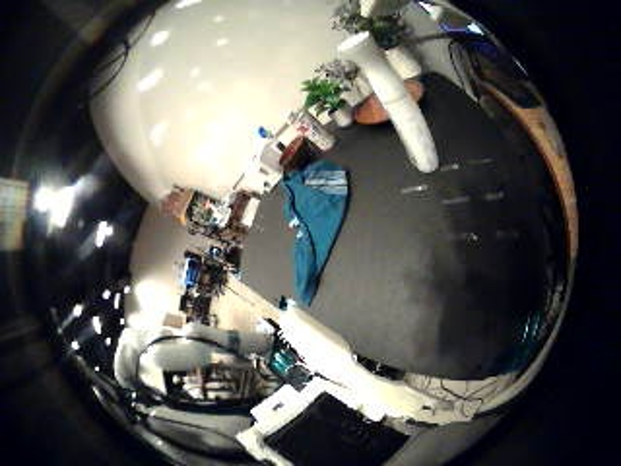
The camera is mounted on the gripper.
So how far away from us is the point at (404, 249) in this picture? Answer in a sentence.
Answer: In this image, the depth of the point at (404, 249) is roughly 22.2cm.
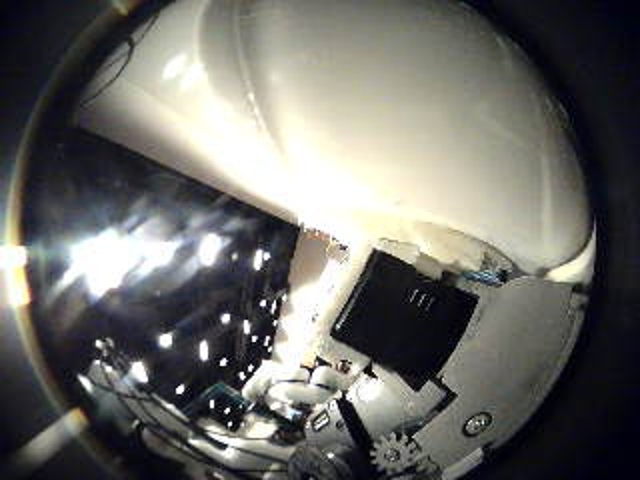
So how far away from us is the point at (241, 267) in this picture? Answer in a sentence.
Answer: In this image, the depth of the point at (241, 267) is roughly 374.5cm.
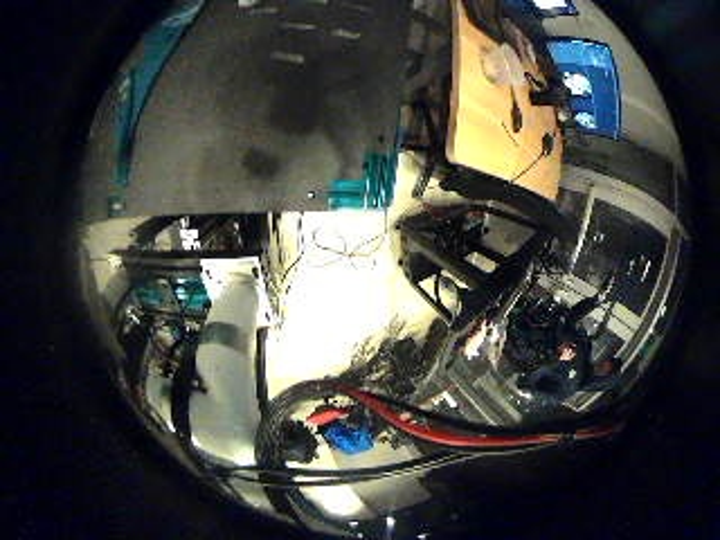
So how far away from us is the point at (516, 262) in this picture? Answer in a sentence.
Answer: In this image, the depth of the point at (516, 262) is roughly 61.3cm.
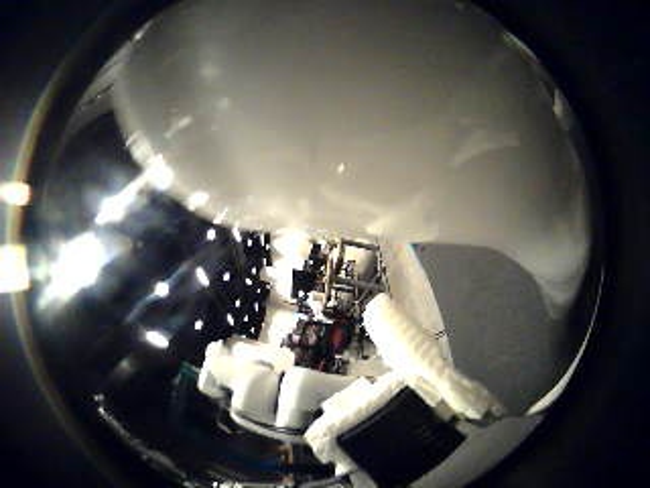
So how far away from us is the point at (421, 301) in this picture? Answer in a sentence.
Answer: In this image, the depth of the point at (421, 301) is roughly 116.5cm.
